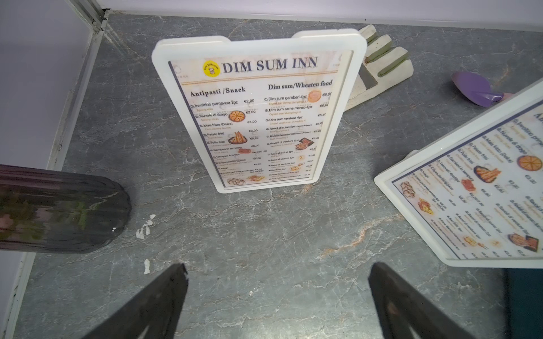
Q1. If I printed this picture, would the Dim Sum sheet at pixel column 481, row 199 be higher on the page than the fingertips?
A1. yes

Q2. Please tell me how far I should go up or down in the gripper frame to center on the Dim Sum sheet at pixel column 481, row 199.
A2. down: 2.0 inches

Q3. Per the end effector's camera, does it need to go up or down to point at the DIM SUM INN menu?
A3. up

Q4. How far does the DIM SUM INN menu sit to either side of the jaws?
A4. left: 0.4 inches

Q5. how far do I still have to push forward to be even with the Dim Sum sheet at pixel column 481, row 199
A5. about 5.1 inches

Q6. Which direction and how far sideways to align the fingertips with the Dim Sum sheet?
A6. right: 10.1 inches

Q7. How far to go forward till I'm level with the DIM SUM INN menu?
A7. about 5.5 inches

